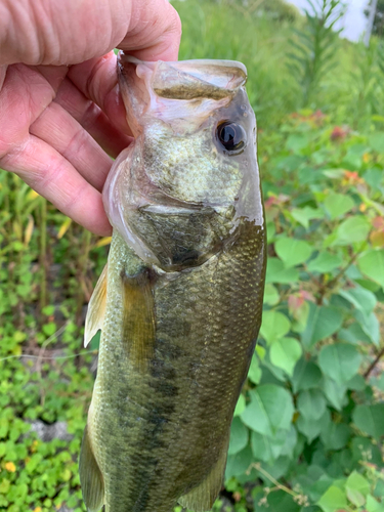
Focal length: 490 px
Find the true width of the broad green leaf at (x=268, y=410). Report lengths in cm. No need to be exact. 4 centimeters.
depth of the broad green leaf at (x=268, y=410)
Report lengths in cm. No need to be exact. 42 centimeters.
